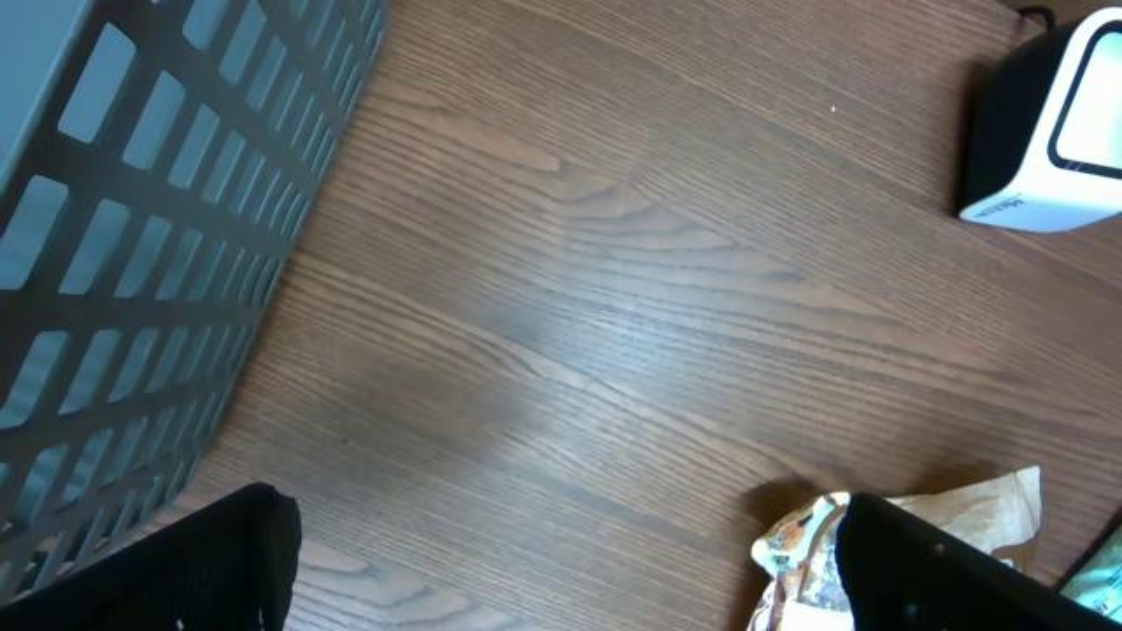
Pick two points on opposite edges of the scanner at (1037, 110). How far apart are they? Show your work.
Physical span ≈ 13.1 cm
Edge pixels: (1037, 37), (1037, 232)
Apparent span = 232 − 37 = 195 px
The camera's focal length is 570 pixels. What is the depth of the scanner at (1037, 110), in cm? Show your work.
Distance from the camera = focal length × physical span / apparent span = 570 × 13.1 / 195 = 38.3 cm
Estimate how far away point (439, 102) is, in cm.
36.8
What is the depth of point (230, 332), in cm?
29.1
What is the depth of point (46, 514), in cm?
18.0
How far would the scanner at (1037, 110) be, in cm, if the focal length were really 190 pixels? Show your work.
Distance from the camera = focal length × physical span / apparent span = 190 × 13.1 / 195 = 12.8 cm
